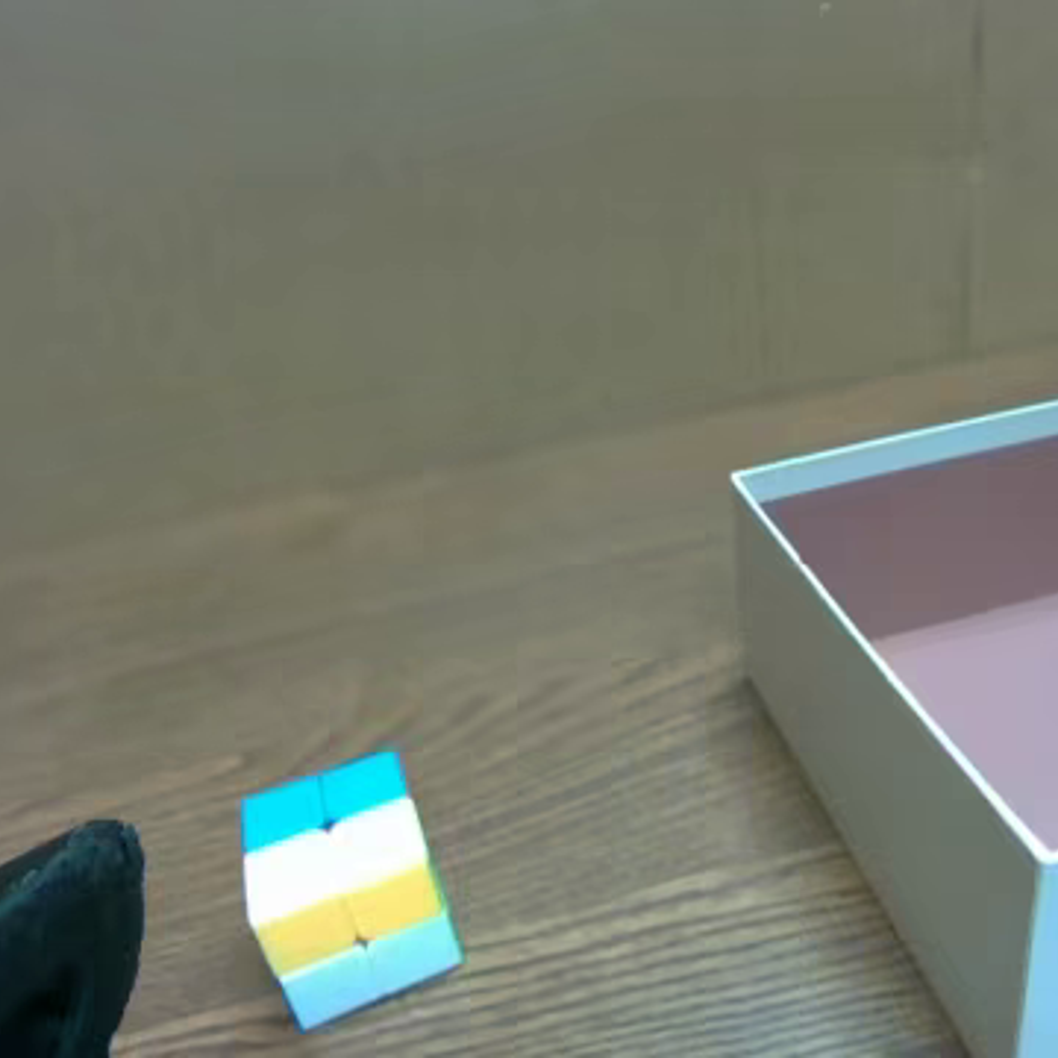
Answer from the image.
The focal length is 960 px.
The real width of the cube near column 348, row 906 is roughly 4.9 centimetres.
